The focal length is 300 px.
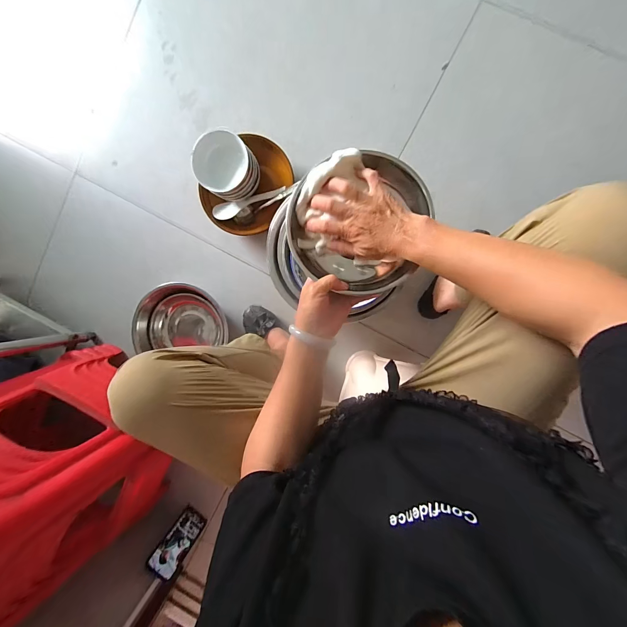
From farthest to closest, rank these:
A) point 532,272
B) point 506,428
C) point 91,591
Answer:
1. point 91,591
2. point 532,272
3. point 506,428

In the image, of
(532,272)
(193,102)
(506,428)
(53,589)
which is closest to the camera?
(506,428)

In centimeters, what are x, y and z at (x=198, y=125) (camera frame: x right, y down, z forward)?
(-31.1, -50.8, 80.5)

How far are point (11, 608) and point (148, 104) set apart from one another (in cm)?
110.6

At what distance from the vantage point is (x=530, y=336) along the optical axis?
36.4 centimetres

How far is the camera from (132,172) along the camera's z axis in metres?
0.86

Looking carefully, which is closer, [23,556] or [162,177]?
[23,556]

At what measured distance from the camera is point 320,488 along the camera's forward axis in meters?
0.30

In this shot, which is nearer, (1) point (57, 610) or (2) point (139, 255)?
(1) point (57, 610)

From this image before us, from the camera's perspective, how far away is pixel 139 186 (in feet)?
2.85

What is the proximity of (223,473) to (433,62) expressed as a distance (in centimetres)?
97.9

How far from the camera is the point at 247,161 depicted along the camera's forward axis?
0.67 meters

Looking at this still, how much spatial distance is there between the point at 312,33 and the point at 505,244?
0.81 m

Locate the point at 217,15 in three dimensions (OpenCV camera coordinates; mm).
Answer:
(-257, -795, 796)

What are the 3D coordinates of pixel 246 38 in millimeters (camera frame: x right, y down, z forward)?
(-175, -721, 782)

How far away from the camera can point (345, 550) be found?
0.808ft

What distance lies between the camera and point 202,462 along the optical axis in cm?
45.1

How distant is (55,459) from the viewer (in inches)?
20.35

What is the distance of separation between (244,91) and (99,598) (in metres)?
1.25

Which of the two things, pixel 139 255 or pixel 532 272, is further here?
pixel 139 255

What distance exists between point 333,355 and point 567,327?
0.55 meters

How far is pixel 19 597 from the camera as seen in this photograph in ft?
1.62

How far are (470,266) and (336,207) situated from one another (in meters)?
0.19
